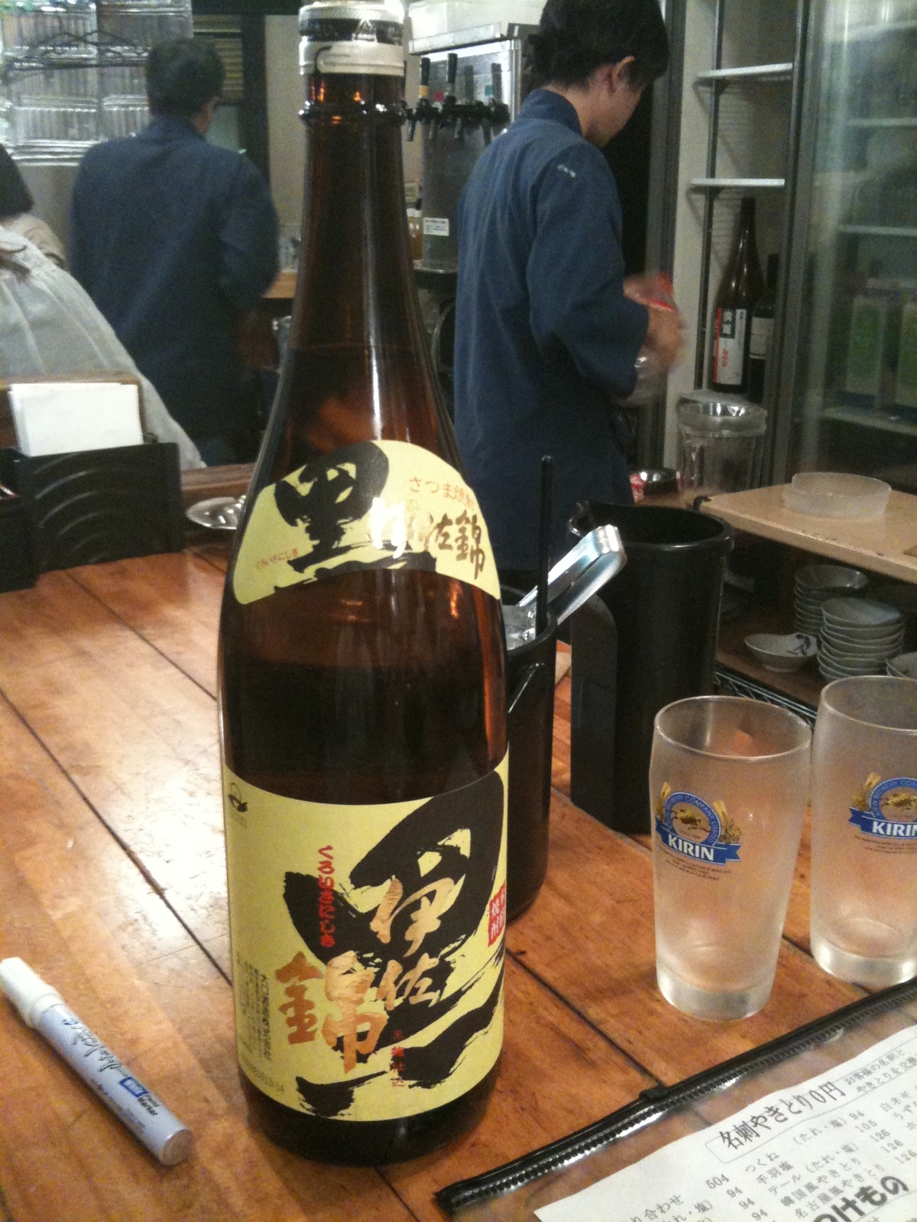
Between the man in blue work jacket @ (179, 244) and the dark bottle on shelf @ (737, 309), what's the distance in cm?
about 106 centimetres
Between the spot at pixel (430, 644) and the spot at pixel (215, 247), what's the distance in cm?
about 219 centimetres
Between the spot at pixel (834, 314) and the spot at pixel (392, 109), what's the distance in cm?
about 208 centimetres
